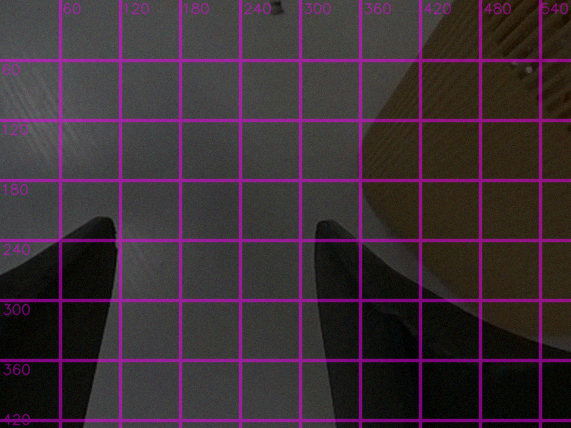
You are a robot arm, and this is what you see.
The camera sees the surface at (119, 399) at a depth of 355 mm.
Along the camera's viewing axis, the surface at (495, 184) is 291 mm out.
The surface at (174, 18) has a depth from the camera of 433 mm.
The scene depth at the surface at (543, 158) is 253 mm.
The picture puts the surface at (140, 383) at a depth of 360 mm.
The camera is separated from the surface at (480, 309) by 403 mm.
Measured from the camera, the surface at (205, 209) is 398 mm away.
